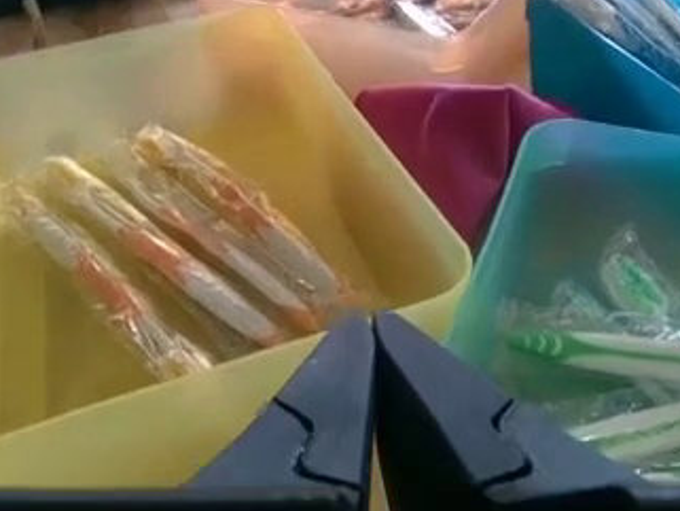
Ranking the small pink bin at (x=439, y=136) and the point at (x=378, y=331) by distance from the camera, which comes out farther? The farther one is the small pink bin at (x=439, y=136).
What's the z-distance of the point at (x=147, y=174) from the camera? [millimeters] Looks like 369mm.
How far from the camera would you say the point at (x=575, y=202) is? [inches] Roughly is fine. It's 11in away.
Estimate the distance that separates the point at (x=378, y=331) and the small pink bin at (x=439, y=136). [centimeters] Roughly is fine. They're about 22cm apart.
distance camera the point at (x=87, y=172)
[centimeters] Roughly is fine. The camera is 37cm from the point at (x=87, y=172).
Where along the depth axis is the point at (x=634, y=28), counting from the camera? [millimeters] Close to 339mm.
